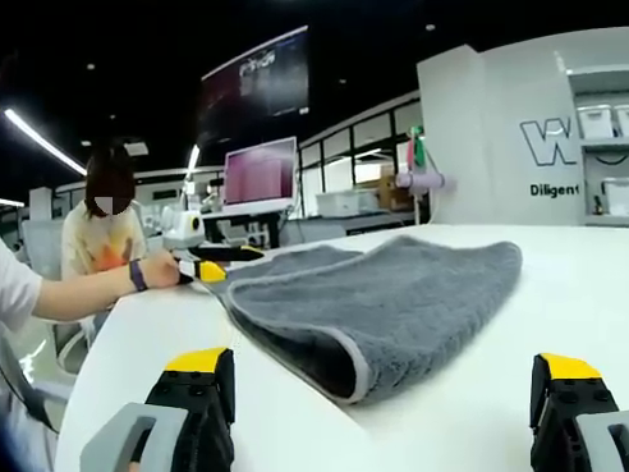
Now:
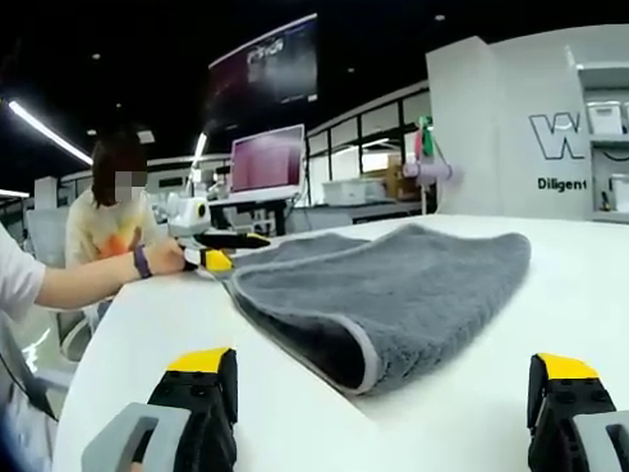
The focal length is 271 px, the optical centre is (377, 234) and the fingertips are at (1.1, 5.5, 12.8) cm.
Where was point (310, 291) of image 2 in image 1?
[302, 304]
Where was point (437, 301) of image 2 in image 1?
[428, 312]
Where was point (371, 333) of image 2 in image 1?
[361, 344]
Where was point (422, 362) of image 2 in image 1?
[412, 372]
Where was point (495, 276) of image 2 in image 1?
[485, 285]
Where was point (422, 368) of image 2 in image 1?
[412, 378]
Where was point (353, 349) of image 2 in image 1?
[345, 360]
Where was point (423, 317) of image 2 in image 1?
[414, 329]
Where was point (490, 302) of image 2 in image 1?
[480, 311]
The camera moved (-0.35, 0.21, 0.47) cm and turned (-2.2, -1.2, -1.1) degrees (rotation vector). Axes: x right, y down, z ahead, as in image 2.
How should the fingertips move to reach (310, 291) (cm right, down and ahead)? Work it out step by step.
Match in image 1: (302, 304)
Lens distortion: small
With the camera's turn undone = (302, 304) rotated by (2.2, 1.2, 1.1) degrees = (308, 291)
Disparity in x = 308 - 310 = -2 px, too small to triangulate
Depth ~ 25.8 cm
Right of the camera ~ -6.7 cm
Down from the camera ~ 5.6 cm
From the fingertips = (right, down, depth) - fingertips = (-6.7, 5.6, 25.8) - (1.1, 5.5, 12.8) = (-7.8, 0.1, 13.0) cm
Would the fingertips close on that exact spot? no
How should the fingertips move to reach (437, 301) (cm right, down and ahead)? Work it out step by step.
Match in image 1: (428, 312)
Lens distortion: small
With the camera's turn undone = (428, 312) rotated by (2.2, 1.2, 1.1) degrees = (432, 302)
Disparity in x = 432 - 437 = -5 px, too small to triangulate
Depth ~ 23.0 cm
Right of the camera ~ 5.3 cm
Down from the camera ~ 5.9 cm
From the fingertips = (right, down, depth) - fingertips = (5.3, 5.9, 23.0) - (1.1, 5.5, 12.8) = (4.2, 0.4, 10.2) cm
Would the fingertips close on that exact spot? no
